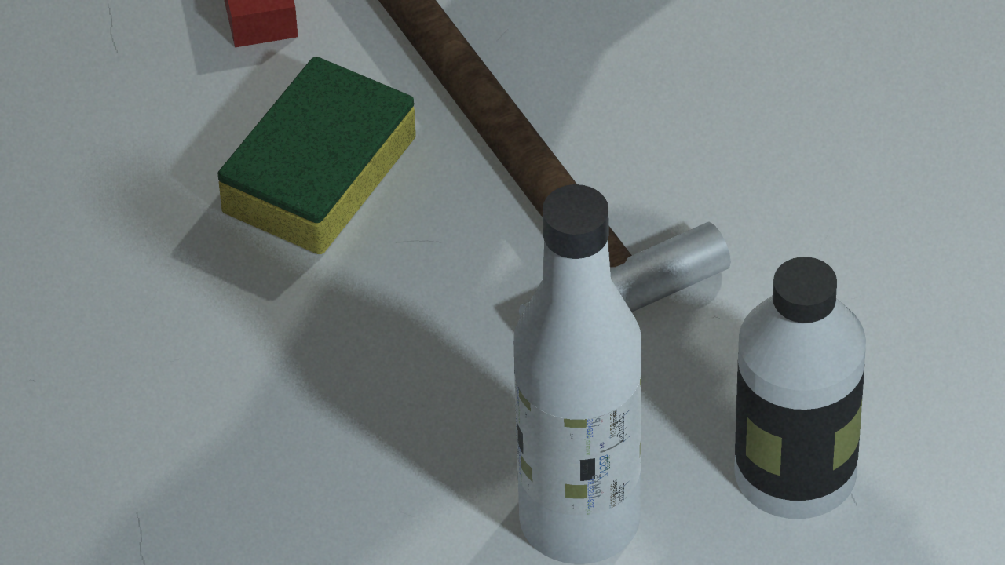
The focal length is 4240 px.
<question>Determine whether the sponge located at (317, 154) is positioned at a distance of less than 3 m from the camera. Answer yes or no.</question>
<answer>Yes.</answer>
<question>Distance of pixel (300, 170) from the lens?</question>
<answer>Looks like 2.20 m.</answer>
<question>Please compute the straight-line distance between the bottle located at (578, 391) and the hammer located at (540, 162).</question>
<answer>0.27 m</answer>
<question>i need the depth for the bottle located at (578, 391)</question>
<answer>Depth: 1.97 m.</answer>
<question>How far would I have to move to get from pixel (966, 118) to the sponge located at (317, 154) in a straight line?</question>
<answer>My estimate is 0.35 m.</answer>
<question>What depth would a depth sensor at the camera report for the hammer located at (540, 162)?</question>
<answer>Roughly 2.21 m from the viewpoint.</answer>
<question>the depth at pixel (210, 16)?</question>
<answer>2.32 m from the camera.</answer>
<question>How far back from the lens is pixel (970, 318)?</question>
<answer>Close to 2.17 m.</answer>
